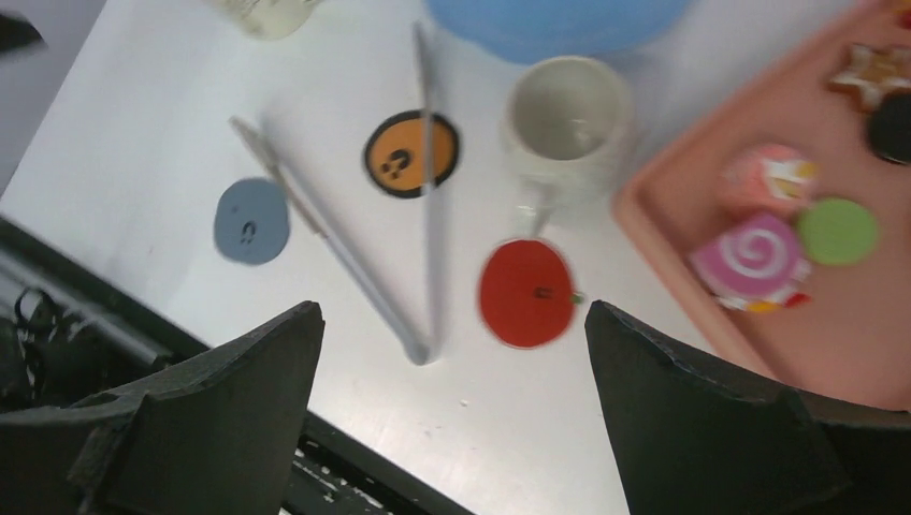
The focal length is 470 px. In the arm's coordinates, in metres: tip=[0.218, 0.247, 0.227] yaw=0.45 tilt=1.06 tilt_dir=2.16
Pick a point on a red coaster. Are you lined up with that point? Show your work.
Red coaster: pixel (526, 292)
Spot straight below the gripper: (526, 321)
Offset right in the picture ≈ 0.001 m
Offset up in the picture ≈ 0.023 m
Picture right, in the arm's axes = (cos(yaw), sin(yaw)) = (cos(0.45), sin(0.45)) = (0.900, 0.435)
Picture up, in the arm's axes = (-sin(yaw), cos(yaw)) = (-0.435, 0.900)
Move = offset right × picture right + offset up × picture up = 0.001 × (0.900, 0.435) + 0.023 × (-0.435, 0.900) = (-0.009, 0.021) m
Target = tip + move = (0.218, 0.247) + (-0.009, 0.021) = (0.209, 0.268) m
Length of the move = √((-0.009)² + 0.021²) = 0.023 m
Lined up (within 0.02 m)? 0.023 ≥ 0.02, so no
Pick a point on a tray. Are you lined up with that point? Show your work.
Tray: pixel (829, 346)
Spot straight below the gripper: (526, 321)
Offset right in the picture ≈ 0.203 m
Offset up in the picture ≈ -0.017 m
Picture right, in the arm's axes = (cos(yaw), sin(yaw)) = (cos(0.45), sin(0.45)) = (0.900, 0.435)
Picture up, in the arm's axes = (-sin(yaw), cos(yaw)) = (-0.435, 0.900)
Move = offset right × picture right + offset up × picture up = 0.203 × (0.900, 0.435) + (-0.017) × (-0.435, 0.900) = (0.190, 0.073) m
Target = tip + move = (0.218, 0.247) + (0.190, 0.073) = (0.408, 0.320) m
Length of the move = √(0.190² + 0.073²) = 0.204 m
Lined up (within 0.02 m)? 0.204 ≥ 0.02, so no
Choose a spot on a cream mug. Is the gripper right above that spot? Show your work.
Cream mug: pixel (567, 128)
Spot straight below the gripper: (526, 321)
Offset right in the picture ≈ 0.037 m
Offset up in the picture ≈ 0.141 m
Picture right, in the arm's axes = (cos(yaw), sin(yaw)) = (cos(0.45), sin(0.45)) = (0.900, 0.435)
Picture up, in the arm's axes = (-sin(yaw), cos(yaw)) = (-0.435, 0.900)
Move = offset right × picture right + offset up × picture up = 0.037 × (0.900, 0.435) + 0.141 × (-0.435, 0.900) = (-0.028, 0.143) m
Target = tip + move = (0.218, 0.247) + (-0.028, 0.143) = (0.190, 0.390) m
Length of the move = √((-0.028)² + 0.143²) = 0.146 m
Lined up (within 0.02 m)? 0.146 ≥ 0.02, so no
